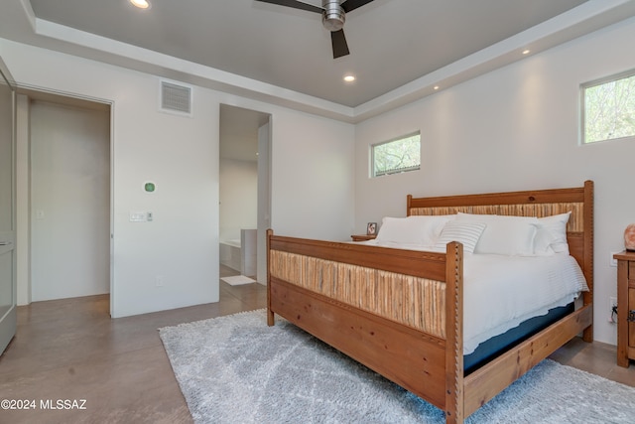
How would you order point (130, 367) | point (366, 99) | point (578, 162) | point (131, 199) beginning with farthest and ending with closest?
point (366, 99)
point (131, 199)
point (578, 162)
point (130, 367)

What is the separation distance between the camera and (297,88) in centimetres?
410

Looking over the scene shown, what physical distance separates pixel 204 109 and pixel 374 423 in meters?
3.66

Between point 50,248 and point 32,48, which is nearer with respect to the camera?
point 32,48

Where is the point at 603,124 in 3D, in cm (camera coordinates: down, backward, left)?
(-75, -260, -247)

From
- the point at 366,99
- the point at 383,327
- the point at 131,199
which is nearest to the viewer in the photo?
the point at 383,327

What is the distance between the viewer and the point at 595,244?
258cm

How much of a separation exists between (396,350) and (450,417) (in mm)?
372

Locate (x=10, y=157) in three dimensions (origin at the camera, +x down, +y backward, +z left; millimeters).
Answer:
(-457, -2520, 2571)

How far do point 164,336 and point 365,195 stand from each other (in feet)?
11.3

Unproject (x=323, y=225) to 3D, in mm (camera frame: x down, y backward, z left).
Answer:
(224, -4844, -104)

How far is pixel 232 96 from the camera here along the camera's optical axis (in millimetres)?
3984

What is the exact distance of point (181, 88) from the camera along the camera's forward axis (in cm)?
361

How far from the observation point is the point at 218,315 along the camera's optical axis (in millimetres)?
3285

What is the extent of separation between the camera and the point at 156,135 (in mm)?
3461

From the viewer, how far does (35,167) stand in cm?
384

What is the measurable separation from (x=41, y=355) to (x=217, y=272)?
1.79 meters

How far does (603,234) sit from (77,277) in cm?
588

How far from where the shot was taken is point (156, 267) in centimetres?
346

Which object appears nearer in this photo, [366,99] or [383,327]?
[383,327]

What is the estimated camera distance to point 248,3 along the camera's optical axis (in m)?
2.46

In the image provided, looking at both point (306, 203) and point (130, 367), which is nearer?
point (130, 367)

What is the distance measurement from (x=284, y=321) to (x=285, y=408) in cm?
146
